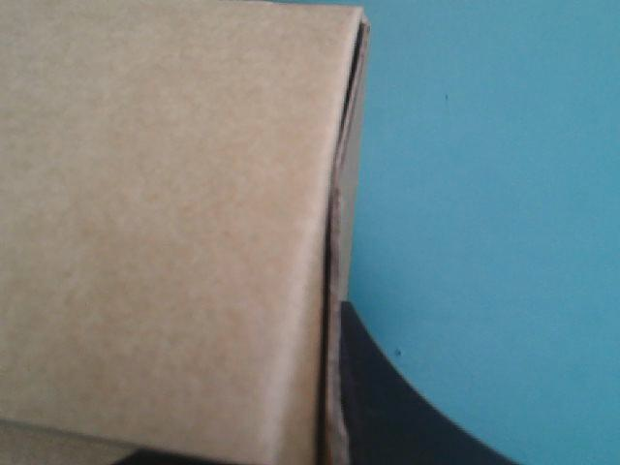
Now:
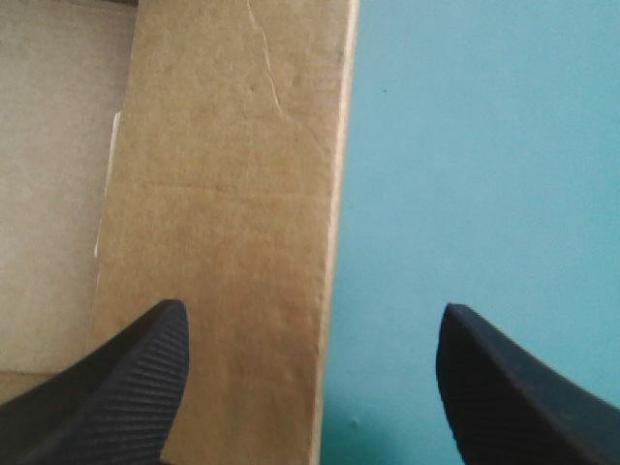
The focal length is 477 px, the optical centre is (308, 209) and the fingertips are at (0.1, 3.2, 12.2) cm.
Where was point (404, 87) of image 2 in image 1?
[463, 93]
